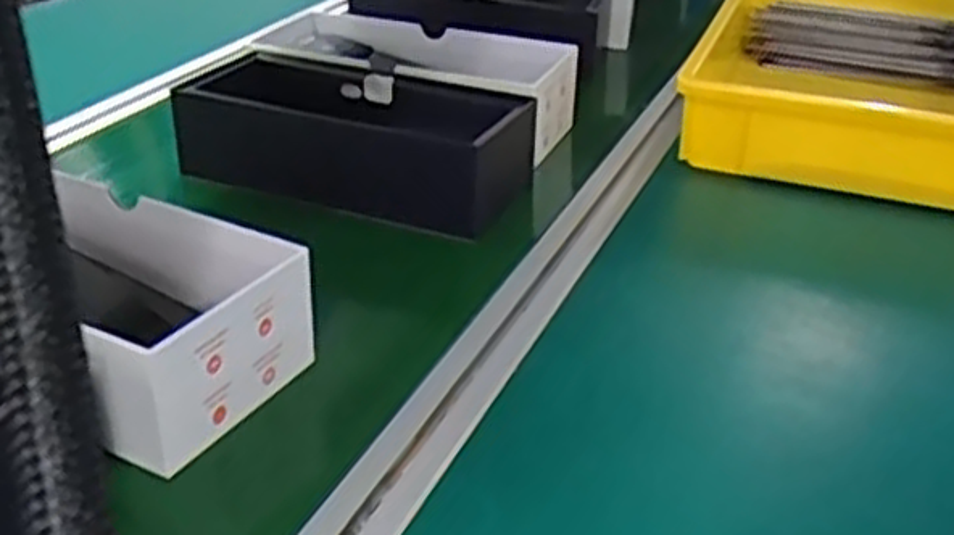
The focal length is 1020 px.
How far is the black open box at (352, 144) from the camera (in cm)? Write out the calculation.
Opposite edges: (172, 109), (532, 172)
Physical span ≈ 28.2 cm
Span in pixels = √((532 - 172)² + (172 - 109)²) = 365 px
Depth = focal length · physical span / span in pixels = 1020 · 28.2 / 365 = 78.8 cm
